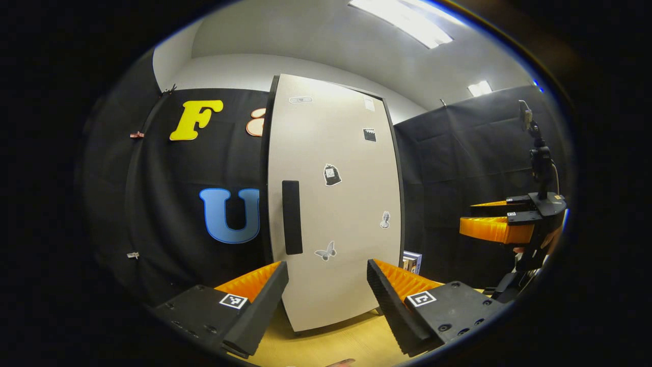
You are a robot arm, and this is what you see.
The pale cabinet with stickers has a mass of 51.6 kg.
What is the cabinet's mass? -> 51.6 kg
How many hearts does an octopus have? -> Three hearts
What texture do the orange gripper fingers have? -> Ridged
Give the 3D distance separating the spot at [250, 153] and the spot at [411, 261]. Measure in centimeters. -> Approx. 95.2cm
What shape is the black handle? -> A tall rectangle
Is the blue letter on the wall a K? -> No, the blue letter is a U.
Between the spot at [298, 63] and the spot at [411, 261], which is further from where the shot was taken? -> The spot at [298, 63]
